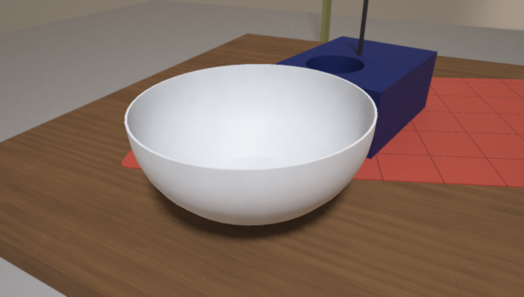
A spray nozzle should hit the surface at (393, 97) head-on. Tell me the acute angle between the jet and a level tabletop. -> 0°
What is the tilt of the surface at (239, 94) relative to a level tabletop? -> 75°
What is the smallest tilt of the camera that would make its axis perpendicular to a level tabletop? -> 59°
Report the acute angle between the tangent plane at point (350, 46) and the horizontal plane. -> 0°
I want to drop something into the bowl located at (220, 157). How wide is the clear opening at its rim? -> 0.152 m
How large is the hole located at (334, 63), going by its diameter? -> 0.052 m
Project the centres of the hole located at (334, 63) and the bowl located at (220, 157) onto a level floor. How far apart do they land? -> 0.130 m
